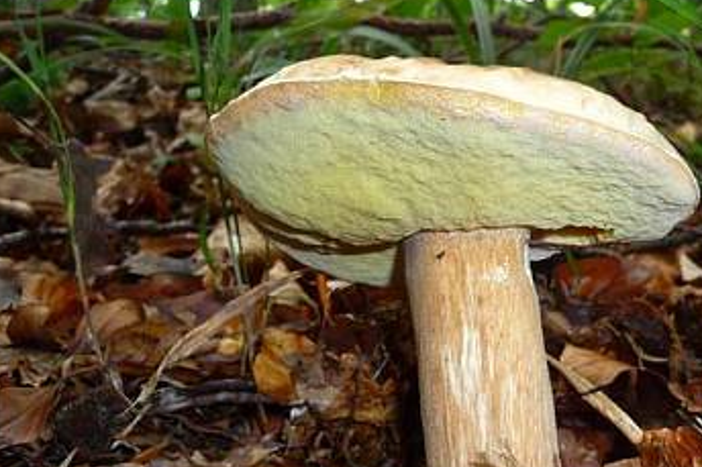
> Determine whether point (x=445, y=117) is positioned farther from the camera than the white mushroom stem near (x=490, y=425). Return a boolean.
False
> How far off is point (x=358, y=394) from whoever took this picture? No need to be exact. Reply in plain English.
Along the camera's viewing axis, point (x=358, y=394) is 14 inches out.
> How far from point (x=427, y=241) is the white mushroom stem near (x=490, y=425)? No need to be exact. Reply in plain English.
distance from the white mushroom stem near (x=490, y=425) to point (x=427, y=241) is roughly 2 inches
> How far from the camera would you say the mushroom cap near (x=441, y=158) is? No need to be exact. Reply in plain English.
From the viewpoint of this photo, the mushroom cap near (x=441, y=158) is 10 inches away.
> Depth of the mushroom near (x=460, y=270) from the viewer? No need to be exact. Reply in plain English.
From where the picture was taken, the mushroom near (x=460, y=270) is about 11 inches away.
